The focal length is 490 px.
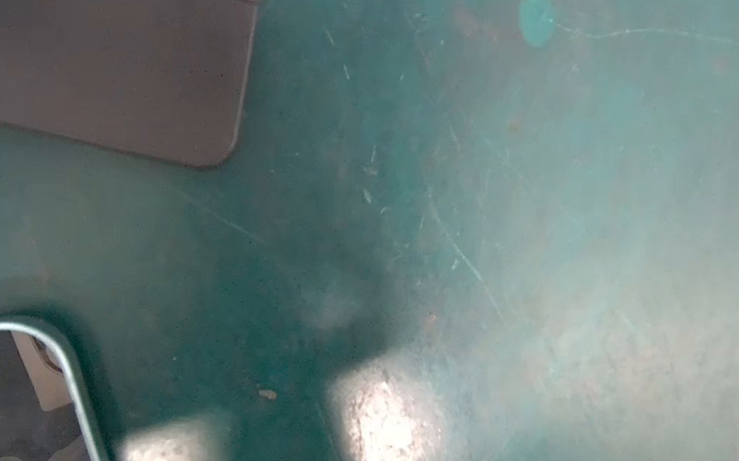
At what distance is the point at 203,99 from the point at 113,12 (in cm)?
2.4

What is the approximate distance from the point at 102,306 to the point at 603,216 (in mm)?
144

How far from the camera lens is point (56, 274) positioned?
113mm

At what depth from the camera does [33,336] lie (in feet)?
0.351

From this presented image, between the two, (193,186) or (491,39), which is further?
(491,39)

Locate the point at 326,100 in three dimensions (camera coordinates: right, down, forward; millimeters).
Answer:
(-11, -31, 130)

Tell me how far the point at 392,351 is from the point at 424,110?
63mm

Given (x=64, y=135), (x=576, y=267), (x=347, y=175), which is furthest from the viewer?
(x=576, y=267)

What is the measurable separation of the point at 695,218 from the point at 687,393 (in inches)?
2.23

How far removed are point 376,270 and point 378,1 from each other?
6.5 cm

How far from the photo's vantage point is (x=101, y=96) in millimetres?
109

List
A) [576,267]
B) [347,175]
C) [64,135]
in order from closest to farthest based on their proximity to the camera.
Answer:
[64,135], [347,175], [576,267]

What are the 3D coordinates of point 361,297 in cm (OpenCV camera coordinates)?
(-0.2, 1.7, 13.5)

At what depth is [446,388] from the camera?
0.143m

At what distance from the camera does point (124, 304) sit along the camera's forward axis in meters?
0.117

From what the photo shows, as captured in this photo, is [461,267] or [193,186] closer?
[193,186]

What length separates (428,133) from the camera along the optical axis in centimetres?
13.8

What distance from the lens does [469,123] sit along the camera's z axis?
0.142 meters

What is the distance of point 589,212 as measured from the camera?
155 mm

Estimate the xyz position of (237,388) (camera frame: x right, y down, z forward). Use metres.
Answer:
(-0.035, 0.039, 0.126)

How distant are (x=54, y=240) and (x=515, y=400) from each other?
133mm

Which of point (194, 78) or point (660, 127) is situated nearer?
point (194, 78)

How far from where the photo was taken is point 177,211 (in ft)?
0.393
